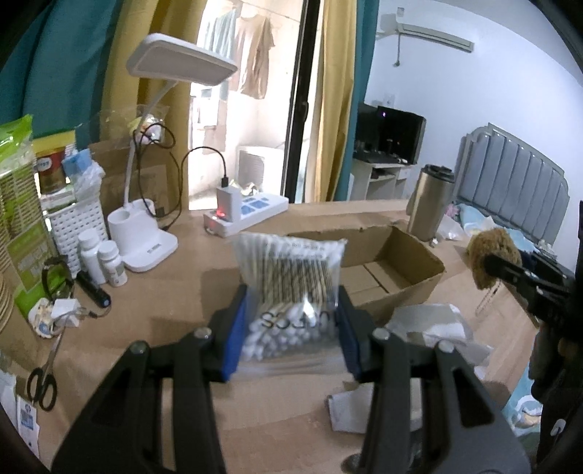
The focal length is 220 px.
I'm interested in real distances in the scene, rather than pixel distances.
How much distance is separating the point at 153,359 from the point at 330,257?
4.01 inches

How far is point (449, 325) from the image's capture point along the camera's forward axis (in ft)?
0.590

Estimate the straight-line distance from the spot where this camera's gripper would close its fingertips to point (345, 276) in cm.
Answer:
21.4

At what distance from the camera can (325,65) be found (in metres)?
0.790

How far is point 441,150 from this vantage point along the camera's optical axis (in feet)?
5.377

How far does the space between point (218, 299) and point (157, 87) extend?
0.485 meters

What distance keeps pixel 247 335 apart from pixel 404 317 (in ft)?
0.635

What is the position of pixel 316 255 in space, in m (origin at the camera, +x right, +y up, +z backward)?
(0.014, -0.011, -0.122)

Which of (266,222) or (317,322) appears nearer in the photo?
(317,322)

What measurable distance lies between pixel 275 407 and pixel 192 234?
1.059ft

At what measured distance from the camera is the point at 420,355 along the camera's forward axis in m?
0.065

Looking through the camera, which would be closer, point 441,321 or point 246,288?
point 246,288

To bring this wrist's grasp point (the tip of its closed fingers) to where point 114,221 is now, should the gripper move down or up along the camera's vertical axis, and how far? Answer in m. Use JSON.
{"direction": "up", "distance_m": 0.056}

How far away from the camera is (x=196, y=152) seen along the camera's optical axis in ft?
7.022

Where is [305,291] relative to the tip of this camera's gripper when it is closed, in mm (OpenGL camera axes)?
(8, 7, 21)

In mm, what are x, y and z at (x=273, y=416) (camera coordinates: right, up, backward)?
(-15, -161, -150)

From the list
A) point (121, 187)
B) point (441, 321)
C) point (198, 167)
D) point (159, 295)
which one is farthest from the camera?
point (198, 167)

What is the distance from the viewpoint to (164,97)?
1.239 ft

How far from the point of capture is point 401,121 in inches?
60.79

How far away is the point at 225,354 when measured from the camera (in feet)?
0.224

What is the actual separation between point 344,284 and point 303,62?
4.024ft

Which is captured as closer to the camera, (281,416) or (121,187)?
(281,416)

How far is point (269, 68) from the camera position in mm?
1326

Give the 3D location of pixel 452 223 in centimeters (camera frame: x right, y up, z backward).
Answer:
(38.2, 2.8, -42.8)

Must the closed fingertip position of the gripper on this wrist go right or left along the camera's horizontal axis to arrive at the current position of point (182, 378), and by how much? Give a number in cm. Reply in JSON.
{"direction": "left", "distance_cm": 3.3}

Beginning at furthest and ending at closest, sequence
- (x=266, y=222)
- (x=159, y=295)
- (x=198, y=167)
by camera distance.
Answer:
(x=198, y=167)
(x=266, y=222)
(x=159, y=295)

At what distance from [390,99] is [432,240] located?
1.861 m
